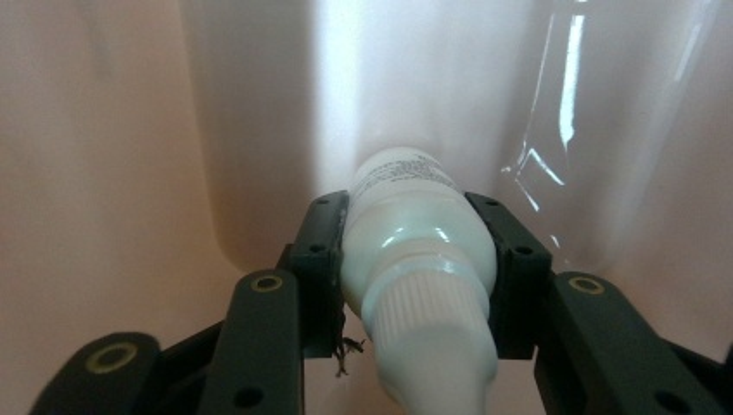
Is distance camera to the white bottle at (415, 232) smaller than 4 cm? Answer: No
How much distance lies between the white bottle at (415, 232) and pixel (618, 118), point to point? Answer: 8.2 cm
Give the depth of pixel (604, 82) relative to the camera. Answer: 10.7 cm
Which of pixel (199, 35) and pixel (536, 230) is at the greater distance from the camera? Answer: Pixel (536, 230)
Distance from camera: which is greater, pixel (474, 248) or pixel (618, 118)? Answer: Pixel (618, 118)
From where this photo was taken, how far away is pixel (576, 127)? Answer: 11.3 cm
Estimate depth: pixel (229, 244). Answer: 13.8 cm
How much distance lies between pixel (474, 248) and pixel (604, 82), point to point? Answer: 7.3 cm
